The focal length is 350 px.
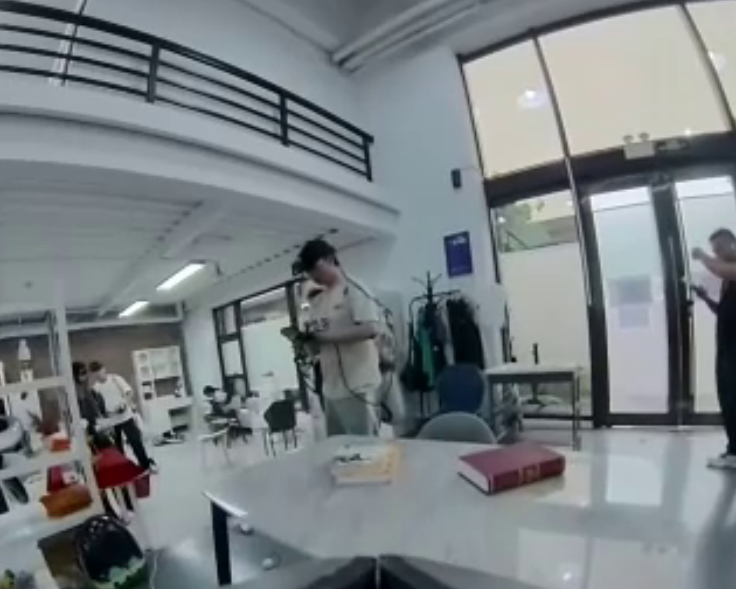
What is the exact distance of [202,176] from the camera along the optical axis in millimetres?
2366

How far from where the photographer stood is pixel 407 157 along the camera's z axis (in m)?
3.96

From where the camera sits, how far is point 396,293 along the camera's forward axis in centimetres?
384.8

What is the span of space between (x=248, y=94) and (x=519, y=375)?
3222 millimetres

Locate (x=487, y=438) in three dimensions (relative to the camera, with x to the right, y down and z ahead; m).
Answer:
(0.412, 0.482, 1.099)

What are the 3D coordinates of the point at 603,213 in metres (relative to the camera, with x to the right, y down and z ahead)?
(2.244, -0.871, 3.084)

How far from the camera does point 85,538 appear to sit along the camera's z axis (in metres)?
1.19

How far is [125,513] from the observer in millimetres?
2224

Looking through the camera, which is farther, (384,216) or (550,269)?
(384,216)

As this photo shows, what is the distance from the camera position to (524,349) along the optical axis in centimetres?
340.2

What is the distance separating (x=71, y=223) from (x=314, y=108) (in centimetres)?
248.3

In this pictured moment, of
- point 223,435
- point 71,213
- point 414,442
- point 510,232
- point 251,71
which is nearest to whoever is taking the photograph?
point 414,442

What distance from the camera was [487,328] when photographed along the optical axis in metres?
3.23

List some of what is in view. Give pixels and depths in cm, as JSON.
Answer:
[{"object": "red book", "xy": [524, 468], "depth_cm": 69.0}]

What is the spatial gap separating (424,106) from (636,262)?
2749 mm

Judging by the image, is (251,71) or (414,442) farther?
(251,71)

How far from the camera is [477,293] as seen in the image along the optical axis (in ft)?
10.75

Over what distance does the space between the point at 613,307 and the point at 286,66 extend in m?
3.97
